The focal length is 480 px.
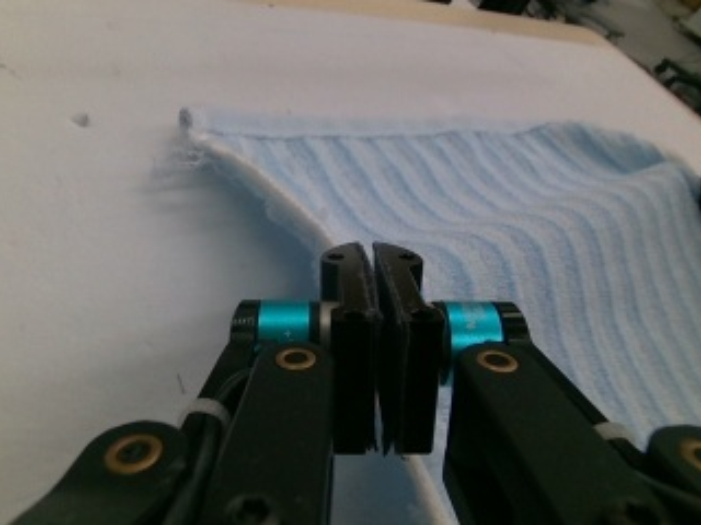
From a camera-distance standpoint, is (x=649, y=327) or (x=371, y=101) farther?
(x=371, y=101)

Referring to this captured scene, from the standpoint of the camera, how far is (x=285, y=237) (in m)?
0.169

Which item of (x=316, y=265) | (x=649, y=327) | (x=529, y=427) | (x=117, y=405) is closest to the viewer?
(x=529, y=427)

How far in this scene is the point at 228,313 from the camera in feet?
0.461

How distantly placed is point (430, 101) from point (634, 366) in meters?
0.168

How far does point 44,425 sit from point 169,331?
0.037 m

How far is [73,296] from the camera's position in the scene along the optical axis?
0.407 feet

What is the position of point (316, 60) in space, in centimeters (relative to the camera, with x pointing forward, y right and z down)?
(25.1, -1.8, -10.7)

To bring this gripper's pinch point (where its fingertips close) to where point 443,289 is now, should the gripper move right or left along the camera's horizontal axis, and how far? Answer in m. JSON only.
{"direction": "right", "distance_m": 0.031}

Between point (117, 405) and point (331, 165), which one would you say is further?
point (331, 165)

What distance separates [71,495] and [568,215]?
217 millimetres

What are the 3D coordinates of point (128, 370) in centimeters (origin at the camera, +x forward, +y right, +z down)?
(11.8, -5.7, 2.8)

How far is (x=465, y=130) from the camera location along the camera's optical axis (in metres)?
0.263

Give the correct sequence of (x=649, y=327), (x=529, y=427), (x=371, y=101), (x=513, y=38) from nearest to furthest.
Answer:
(x=529, y=427) < (x=649, y=327) < (x=371, y=101) < (x=513, y=38)

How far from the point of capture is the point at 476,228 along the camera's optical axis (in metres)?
0.203

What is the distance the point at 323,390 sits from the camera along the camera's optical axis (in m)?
0.065

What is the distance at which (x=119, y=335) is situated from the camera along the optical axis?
0.123 metres

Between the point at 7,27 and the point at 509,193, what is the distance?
228mm

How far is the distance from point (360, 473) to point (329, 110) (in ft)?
0.539

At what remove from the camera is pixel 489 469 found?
0.228 feet

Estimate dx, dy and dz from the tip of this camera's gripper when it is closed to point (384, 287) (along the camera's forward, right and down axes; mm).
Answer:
(-19, 4, -3)

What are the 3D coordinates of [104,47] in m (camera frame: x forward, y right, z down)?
(0.190, -0.102, -0.090)

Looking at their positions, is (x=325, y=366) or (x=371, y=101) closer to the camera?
(x=325, y=366)

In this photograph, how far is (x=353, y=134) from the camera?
220 mm

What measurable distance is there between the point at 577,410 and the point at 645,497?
1.4cm

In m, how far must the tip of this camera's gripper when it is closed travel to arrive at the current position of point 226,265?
0.056

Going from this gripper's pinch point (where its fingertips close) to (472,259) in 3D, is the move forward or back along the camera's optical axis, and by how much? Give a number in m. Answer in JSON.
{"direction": "forward", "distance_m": 0.071}
